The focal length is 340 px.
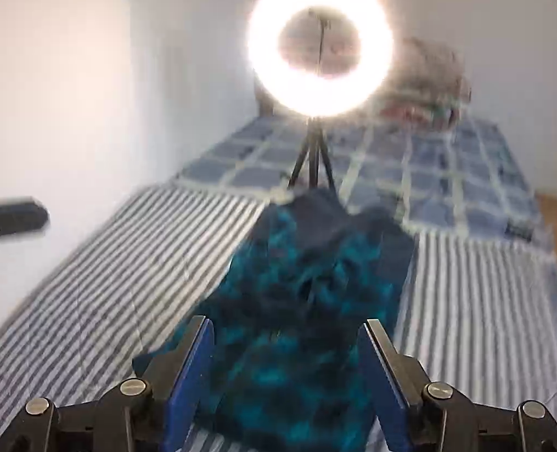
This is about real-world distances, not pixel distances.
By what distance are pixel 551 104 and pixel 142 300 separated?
78.19 inches

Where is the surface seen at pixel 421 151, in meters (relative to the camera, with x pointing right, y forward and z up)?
(0.463, 1.009, 0.243)

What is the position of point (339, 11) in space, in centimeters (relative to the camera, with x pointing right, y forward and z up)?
(12.7, 60.2, 45.5)

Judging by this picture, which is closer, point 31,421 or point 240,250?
point 31,421

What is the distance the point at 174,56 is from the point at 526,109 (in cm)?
168.6

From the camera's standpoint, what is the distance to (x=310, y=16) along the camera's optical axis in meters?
0.627

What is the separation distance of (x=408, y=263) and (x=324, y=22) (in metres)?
0.525

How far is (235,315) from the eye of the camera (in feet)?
1.514

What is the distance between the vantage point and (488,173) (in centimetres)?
90.9

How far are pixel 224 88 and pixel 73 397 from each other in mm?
1002

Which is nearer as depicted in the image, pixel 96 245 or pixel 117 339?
pixel 117 339

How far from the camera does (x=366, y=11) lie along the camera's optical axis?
1.928ft

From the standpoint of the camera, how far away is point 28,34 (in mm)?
412

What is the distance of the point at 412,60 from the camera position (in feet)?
3.215

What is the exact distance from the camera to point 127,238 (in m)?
0.648

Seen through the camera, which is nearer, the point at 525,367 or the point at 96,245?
the point at 525,367

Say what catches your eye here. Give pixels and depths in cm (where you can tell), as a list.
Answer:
- teal-and-navy garment (307, 337): 43.0 cm
- glaring ring light (319, 43)
- checked quilt (433, 178): 86.6 cm
- bed (488, 320): 46.1 cm

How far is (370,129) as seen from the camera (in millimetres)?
1147
